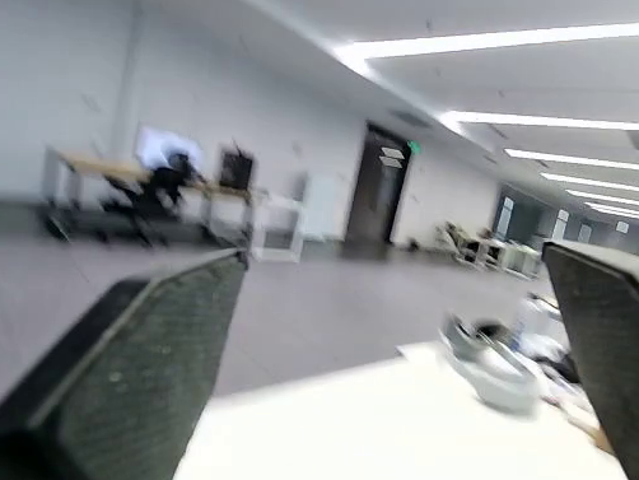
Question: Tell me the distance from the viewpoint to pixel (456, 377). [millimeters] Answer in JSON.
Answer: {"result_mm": 832}

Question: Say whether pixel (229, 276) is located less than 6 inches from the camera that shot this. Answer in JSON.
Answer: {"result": true}

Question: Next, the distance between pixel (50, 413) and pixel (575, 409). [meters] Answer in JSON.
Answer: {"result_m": 0.97}

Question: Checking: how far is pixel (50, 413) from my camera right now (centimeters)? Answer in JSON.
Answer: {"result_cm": 5}

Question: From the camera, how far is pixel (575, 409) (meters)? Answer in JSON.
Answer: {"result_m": 0.75}

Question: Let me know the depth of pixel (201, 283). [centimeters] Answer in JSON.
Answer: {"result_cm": 8}

